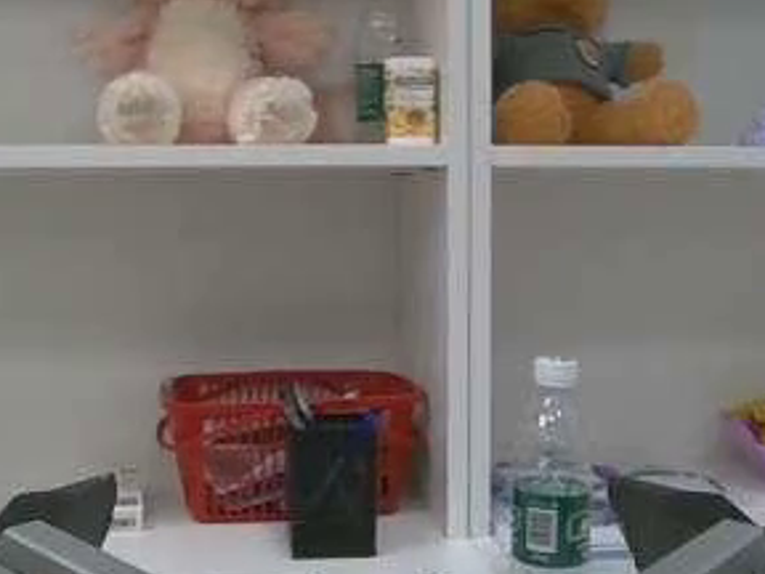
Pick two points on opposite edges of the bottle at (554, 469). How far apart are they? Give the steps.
True span ≈ 5.3 cm
Opposite edges: (516, 469), (588, 469)
Span in pixels = 588 − 516 = 72 px
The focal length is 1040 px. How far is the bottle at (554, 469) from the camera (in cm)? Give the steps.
Depth = focal length × true span / span in pixels = 1040 × 5.3 / 72 = 76.6 cm
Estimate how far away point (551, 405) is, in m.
0.77
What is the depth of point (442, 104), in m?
0.93
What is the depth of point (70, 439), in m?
1.12
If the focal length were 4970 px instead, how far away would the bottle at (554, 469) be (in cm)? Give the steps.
Depth = focal length × true span / span in pixels = 4970 × 5.3 / 72 = 365.8 cm
